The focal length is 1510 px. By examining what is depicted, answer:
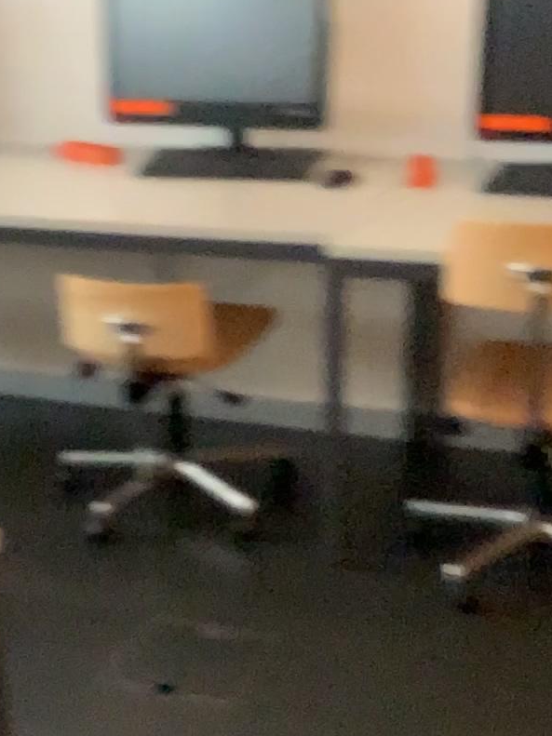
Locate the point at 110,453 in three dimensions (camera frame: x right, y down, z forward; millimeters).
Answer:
(-433, 223, 3942)

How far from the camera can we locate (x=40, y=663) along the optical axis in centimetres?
295

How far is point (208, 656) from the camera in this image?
3.01 m

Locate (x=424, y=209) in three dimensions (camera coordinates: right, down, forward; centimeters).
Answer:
(30, -32, 321)

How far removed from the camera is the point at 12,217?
345cm

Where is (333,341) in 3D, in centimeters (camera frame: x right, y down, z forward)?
(15, -6, 405)

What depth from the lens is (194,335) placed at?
11.5ft

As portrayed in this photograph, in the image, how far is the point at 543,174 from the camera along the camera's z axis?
3458 mm

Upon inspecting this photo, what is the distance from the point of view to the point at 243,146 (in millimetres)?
3878

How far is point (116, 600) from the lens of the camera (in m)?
3.25

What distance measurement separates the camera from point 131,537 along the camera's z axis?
139 inches

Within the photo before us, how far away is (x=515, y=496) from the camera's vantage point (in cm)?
373
